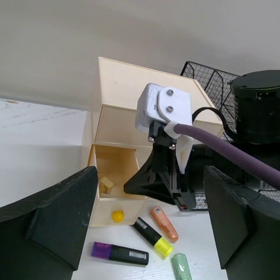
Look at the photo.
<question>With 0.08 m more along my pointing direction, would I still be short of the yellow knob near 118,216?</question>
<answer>no</answer>
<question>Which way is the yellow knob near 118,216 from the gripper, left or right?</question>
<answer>left</answer>
